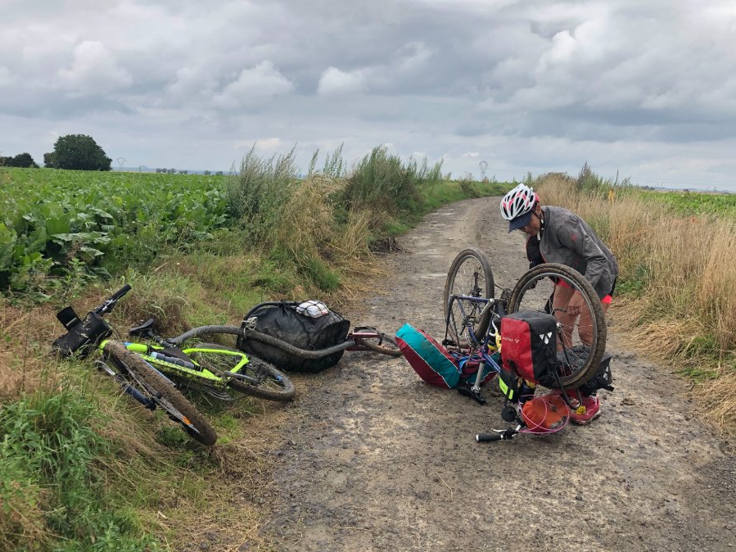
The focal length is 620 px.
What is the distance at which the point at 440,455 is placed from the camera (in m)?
4.26

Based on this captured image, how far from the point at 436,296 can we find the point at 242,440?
499 centimetres

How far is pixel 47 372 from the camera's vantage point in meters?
3.57

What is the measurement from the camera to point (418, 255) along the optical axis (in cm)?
1250

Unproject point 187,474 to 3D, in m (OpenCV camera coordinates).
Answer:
(-1.08, 1.20, 3.79)

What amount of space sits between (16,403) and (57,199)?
21.7ft

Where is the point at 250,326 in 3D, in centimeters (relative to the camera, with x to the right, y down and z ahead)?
(-107, 46, 575)

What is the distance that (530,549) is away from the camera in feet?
10.6

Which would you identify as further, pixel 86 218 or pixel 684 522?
pixel 86 218

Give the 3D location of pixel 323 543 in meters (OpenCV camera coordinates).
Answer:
(-0.23, 1.41, 3.31)

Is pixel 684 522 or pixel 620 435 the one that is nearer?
pixel 684 522

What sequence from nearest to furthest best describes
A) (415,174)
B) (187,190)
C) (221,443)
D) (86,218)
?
(221,443) < (86,218) < (187,190) < (415,174)

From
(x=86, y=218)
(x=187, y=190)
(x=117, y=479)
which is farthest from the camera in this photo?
(x=187, y=190)

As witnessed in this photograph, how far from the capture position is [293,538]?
3.37 m

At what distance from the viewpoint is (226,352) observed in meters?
5.21

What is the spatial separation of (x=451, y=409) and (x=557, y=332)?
1.12 meters

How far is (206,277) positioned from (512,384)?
4.19 metres

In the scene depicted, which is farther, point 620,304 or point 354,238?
point 354,238

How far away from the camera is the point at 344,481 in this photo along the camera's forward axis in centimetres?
394

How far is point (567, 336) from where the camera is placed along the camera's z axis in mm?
4811

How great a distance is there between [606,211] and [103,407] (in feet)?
37.5

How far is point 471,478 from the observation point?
3.96m

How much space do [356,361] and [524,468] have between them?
8.36 ft
